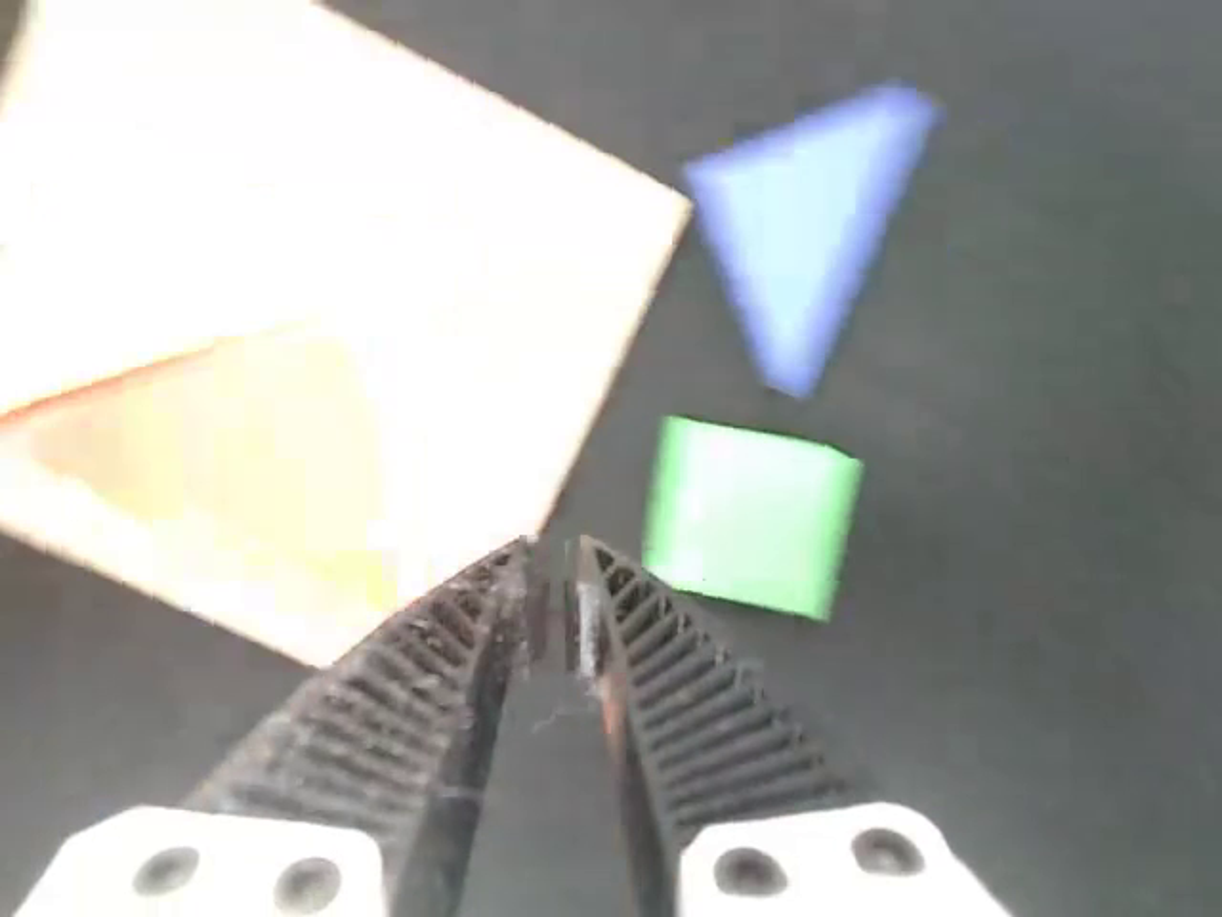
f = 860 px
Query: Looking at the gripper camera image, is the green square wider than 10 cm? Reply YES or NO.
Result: NO.
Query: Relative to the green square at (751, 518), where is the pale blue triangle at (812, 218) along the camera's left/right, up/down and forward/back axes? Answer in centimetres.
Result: right: 1.2, then up: 6.2, then back: 0.5
